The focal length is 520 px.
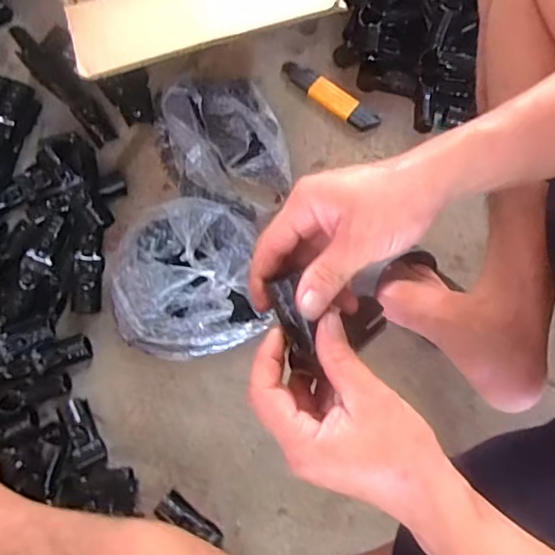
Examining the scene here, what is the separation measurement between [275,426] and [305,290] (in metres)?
0.088

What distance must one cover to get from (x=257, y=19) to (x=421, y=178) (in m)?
0.351

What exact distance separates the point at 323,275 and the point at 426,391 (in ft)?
1.200

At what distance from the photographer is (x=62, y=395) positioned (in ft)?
2.124

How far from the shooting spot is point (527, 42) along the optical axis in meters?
0.427

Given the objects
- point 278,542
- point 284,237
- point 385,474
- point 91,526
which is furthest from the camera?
point 278,542

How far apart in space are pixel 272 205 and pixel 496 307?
317 millimetres

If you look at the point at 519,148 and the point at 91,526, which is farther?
the point at 91,526

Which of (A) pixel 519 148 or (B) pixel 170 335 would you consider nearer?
(A) pixel 519 148

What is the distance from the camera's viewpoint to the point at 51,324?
64.3cm

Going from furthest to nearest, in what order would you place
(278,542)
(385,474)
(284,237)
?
(278,542)
(284,237)
(385,474)

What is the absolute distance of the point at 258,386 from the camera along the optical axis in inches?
13.01

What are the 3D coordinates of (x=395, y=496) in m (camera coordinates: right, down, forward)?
(0.070, 0.130, 0.309)

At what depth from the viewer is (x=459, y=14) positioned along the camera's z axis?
0.651 meters

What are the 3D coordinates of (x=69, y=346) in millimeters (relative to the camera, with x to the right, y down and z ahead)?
(-258, 86, 645)

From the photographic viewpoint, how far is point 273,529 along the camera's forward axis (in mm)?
607

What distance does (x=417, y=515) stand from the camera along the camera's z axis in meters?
0.309

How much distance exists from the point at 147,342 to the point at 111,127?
31.9 centimetres

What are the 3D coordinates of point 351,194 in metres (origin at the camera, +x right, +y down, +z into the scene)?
(0.048, -0.054, 0.337)

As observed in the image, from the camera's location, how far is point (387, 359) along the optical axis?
645 mm

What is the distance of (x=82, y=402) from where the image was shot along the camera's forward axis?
25.33 inches

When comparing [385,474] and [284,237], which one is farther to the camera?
[284,237]

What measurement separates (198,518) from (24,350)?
0.288m
